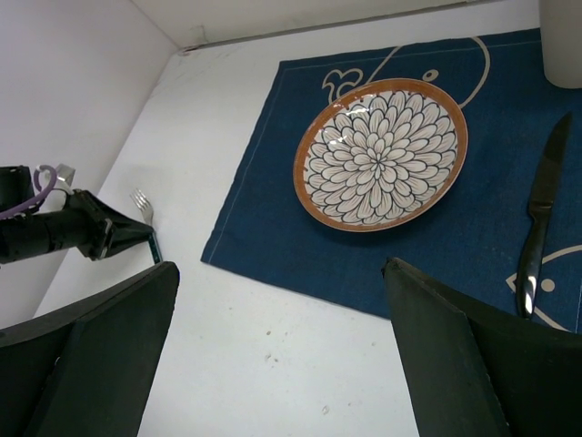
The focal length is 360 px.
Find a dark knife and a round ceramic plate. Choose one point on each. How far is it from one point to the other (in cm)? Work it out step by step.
Dark knife: at (546, 182), depth ≈ 34.3 cm
Round ceramic plate: at (383, 152), depth ≈ 44.2 cm
Difference across the image ≈ 14.2 cm
Depth difference = 44.2 − 34.3 = 9.9 cm
Distance = √(difference across the image² + depth difference²) = √(14.2² + 9.9²) = 17.3 cm
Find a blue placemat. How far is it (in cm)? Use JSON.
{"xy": [467, 240], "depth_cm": 36.0}
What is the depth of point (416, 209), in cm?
37.1
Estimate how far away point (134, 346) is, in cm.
10.8
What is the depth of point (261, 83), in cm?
62.9
